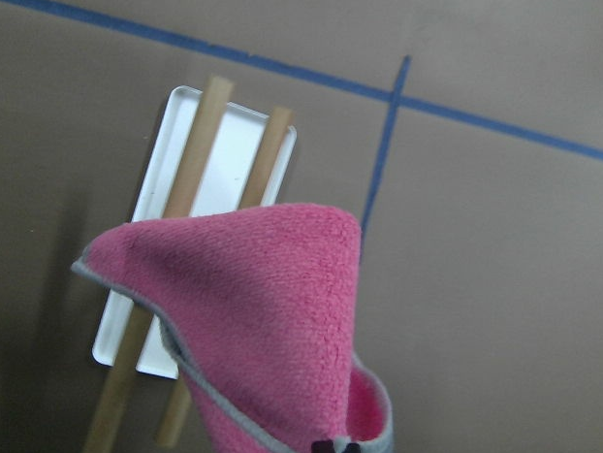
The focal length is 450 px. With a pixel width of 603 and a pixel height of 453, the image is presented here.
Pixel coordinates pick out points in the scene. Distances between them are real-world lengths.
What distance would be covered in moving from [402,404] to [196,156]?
34.6 cm

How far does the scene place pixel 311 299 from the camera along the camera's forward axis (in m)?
0.175

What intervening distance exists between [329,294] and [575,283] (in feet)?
1.361

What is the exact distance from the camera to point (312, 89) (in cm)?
39.1

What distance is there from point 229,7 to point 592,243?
431 mm

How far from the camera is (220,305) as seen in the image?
0.192 m

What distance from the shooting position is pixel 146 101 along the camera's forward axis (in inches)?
14.44

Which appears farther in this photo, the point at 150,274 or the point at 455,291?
the point at 455,291

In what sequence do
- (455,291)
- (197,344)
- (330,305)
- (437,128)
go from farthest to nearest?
1. (455,291)
2. (437,128)
3. (197,344)
4. (330,305)

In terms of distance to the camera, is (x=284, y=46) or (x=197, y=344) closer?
(x=197, y=344)

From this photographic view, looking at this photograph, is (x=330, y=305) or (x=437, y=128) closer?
(x=330, y=305)

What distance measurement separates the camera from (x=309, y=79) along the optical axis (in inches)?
15.33

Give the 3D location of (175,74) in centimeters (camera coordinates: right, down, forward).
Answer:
(-10.2, -12.4, 36.8)

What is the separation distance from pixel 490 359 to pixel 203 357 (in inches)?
14.87

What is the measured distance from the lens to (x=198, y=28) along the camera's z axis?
36.5 cm

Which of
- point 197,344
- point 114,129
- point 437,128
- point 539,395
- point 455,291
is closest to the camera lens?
point 197,344

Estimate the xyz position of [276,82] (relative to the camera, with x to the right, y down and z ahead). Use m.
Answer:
(-0.021, -0.122, 0.384)

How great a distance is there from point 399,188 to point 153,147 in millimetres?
222

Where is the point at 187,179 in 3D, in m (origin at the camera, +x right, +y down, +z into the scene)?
(-0.064, -0.026, 0.253)

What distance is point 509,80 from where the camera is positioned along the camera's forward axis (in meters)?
0.425

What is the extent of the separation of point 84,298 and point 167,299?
0.212 m

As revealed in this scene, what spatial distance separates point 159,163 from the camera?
0.375 metres

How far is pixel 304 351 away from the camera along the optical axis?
0.553 feet
